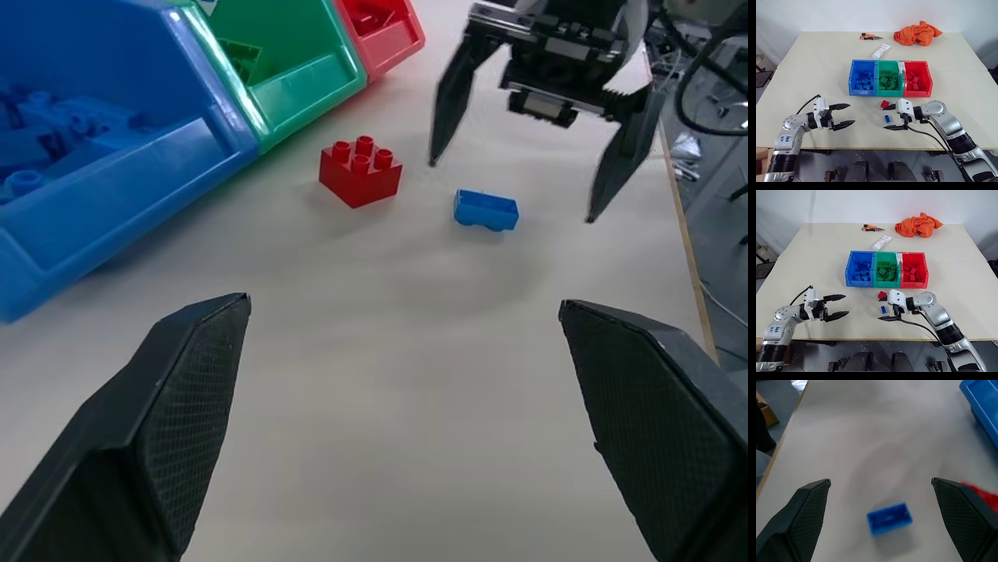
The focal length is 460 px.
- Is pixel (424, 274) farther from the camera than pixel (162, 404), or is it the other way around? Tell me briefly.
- Pixel (424, 274), it's more distant.
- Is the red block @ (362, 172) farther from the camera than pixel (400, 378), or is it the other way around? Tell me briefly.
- The red block @ (362, 172), it's more distant.
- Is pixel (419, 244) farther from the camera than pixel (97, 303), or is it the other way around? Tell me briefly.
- Pixel (419, 244), it's more distant.
